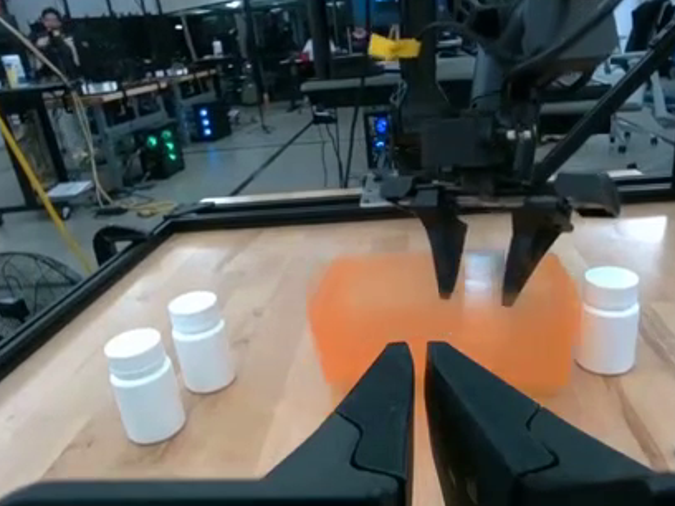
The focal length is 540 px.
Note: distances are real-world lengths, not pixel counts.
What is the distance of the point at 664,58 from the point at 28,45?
395.4 centimetres

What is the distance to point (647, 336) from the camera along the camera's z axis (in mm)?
411

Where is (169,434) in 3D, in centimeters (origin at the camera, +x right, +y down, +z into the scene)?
(-11.5, 12.4, 37.0)

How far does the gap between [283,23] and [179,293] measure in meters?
4.765

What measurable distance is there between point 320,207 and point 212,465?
489 millimetres

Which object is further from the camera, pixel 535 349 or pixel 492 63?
pixel 492 63

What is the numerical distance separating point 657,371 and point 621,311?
0.192ft

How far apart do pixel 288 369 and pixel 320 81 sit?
1.077 m

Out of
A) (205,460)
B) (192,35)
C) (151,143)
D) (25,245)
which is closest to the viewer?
(205,460)

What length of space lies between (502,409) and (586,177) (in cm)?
31.8

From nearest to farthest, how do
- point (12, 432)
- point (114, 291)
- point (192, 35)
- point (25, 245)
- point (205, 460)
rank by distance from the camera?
point (205, 460) → point (12, 432) → point (114, 291) → point (25, 245) → point (192, 35)

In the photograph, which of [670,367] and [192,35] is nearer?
[670,367]

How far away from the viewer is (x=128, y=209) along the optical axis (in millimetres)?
3691

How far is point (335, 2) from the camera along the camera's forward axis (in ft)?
4.241

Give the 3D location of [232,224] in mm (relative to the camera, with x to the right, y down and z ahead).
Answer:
(-152, -42, 791)

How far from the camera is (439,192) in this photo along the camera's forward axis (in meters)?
0.415

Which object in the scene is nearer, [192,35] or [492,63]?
[492,63]

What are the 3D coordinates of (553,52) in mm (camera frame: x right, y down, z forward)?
(135, -125, 329)

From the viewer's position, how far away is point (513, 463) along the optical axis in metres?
0.059

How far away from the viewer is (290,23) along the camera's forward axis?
487.9 centimetres

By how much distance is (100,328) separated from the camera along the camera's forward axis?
53.8cm

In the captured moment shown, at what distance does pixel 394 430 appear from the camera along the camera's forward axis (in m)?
0.068

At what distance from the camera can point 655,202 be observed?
691 millimetres
